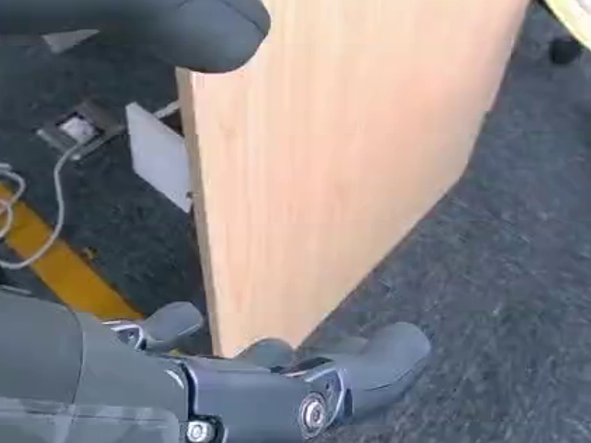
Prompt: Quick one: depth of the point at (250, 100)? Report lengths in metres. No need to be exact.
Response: 0.43 m

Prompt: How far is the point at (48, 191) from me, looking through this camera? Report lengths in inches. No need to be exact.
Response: 40 in

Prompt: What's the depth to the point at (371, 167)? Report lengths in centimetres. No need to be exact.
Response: 71 cm

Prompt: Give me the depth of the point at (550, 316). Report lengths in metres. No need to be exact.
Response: 0.95 m

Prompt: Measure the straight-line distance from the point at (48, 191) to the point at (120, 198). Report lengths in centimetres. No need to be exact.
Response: 12 cm

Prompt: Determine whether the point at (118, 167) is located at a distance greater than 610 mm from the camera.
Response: yes

